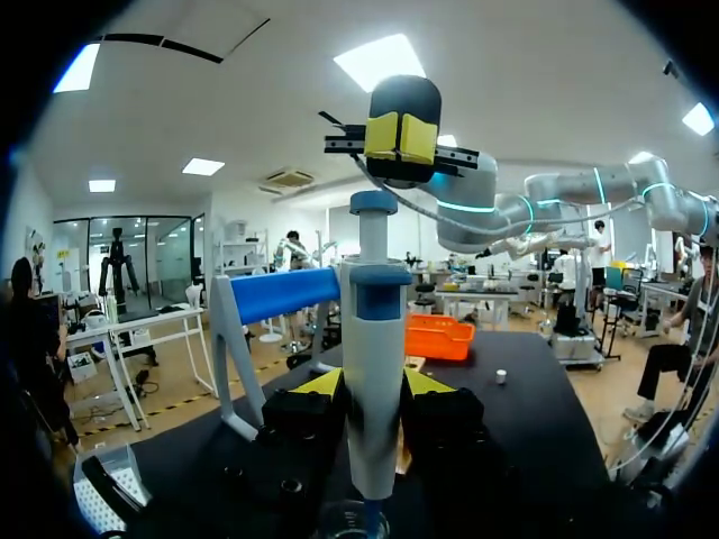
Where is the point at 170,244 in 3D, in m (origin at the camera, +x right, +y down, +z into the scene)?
(-4.657, -0.857, 4.036)

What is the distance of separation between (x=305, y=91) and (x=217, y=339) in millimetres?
2331

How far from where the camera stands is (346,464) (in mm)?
268

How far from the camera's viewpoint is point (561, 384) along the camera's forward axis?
37.9 centimetres

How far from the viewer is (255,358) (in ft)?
7.57

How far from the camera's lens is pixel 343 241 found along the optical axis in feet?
20.13

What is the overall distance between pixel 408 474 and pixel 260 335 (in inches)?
133.14

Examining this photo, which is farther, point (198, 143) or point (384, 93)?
point (198, 143)

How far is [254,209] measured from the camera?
4745 millimetres

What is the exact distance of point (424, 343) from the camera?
2.093 feet

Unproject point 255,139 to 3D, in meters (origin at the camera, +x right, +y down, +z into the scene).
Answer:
(-1.466, -1.800, 2.388)

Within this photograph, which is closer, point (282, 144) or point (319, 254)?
point (282, 144)

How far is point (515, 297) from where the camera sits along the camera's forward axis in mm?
1620

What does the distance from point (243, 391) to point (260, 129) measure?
2.78 meters

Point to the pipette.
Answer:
(373,371)

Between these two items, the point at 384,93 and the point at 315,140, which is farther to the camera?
the point at 315,140

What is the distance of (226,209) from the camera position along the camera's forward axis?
4.15 metres

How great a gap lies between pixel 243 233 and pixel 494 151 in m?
4.79
